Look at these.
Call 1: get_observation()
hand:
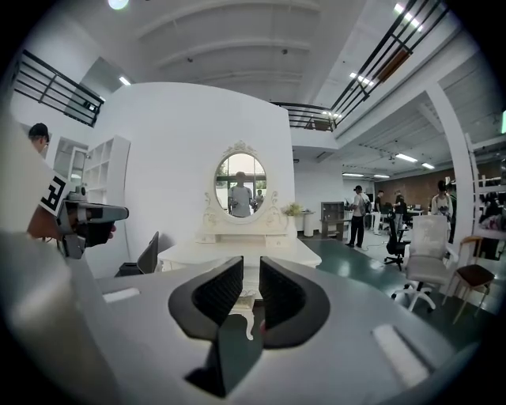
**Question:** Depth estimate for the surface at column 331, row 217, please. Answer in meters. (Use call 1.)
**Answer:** 3.568 metres

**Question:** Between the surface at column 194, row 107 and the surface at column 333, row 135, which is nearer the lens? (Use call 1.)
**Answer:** the surface at column 194, row 107

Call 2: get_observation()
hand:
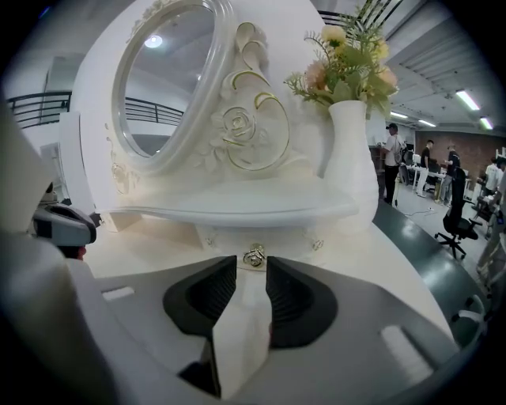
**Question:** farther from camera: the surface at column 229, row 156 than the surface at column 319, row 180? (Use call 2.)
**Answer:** yes

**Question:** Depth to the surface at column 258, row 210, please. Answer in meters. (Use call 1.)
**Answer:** 0.989 metres

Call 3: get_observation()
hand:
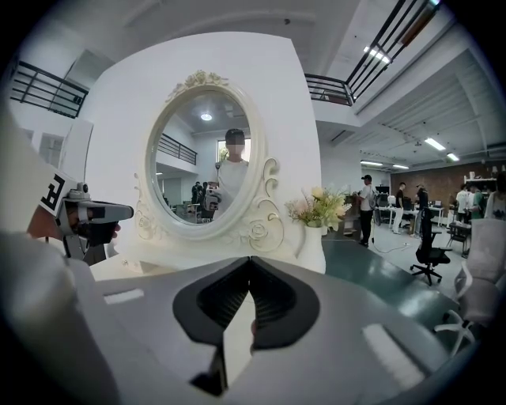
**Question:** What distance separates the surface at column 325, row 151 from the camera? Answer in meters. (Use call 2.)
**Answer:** 0.182 metres

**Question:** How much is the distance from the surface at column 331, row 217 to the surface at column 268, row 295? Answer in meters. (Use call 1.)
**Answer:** 4.457 metres

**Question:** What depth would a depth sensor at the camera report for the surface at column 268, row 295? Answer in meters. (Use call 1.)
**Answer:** 0.088 metres

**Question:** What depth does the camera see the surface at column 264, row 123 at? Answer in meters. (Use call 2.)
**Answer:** 0.176 metres

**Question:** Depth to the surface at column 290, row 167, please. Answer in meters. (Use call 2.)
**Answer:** 0.197 metres

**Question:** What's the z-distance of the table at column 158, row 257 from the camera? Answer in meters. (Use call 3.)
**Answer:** 0.333 metres

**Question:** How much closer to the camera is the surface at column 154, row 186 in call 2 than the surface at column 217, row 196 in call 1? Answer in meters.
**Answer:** 0.744 metres

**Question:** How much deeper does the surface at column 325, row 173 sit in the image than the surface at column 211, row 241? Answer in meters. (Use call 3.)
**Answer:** 2.421 metres

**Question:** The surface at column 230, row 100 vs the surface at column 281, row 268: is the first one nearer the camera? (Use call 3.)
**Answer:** no

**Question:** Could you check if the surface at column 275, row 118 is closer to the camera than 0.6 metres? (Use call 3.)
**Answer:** yes

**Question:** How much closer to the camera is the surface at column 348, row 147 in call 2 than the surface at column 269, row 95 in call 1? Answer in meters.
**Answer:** 2.944 metres

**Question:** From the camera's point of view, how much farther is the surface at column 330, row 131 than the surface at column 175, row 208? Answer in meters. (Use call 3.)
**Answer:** 1.625 metres

